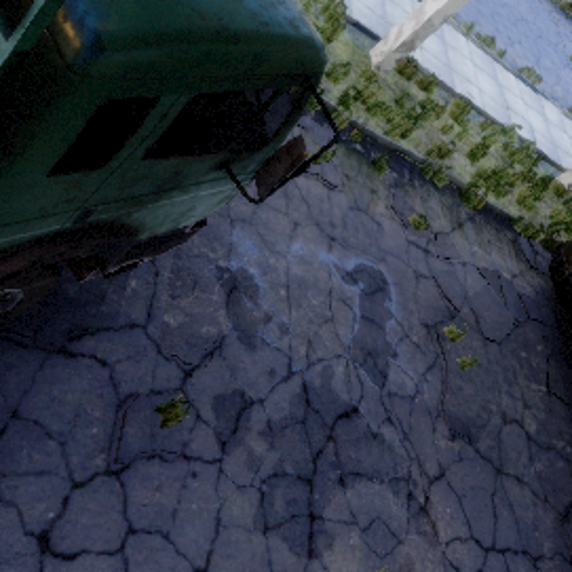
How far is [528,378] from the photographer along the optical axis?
1050 centimetres

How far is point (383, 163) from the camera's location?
10.4 meters

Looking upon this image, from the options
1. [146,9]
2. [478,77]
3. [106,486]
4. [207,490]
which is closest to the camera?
[146,9]

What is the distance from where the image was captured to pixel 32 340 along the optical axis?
631cm

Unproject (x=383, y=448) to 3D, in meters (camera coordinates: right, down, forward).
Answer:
(1.17, 1.77, 8.08)

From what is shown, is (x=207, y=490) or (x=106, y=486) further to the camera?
(x=207, y=490)

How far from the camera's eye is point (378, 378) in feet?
28.0

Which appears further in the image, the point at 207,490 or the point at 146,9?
the point at 207,490

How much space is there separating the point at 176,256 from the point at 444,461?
13.3 feet

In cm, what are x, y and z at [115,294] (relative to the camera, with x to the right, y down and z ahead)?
(-152, 0, 692)

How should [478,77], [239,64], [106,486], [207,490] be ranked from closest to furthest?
[239,64] → [106,486] → [207,490] → [478,77]

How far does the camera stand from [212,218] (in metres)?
8.06

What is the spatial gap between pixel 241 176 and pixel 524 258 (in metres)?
8.52

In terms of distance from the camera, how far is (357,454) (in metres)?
7.82

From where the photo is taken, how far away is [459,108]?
1340 cm

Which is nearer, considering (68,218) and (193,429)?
(68,218)

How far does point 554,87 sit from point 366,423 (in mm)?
14729

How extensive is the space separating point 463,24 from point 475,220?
6.75m

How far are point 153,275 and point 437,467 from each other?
4065 mm

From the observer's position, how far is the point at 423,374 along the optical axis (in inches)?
356

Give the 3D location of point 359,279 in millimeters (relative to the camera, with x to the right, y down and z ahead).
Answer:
(1032, -127, 9141)

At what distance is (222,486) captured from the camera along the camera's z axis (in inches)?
266

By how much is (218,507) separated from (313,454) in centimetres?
121
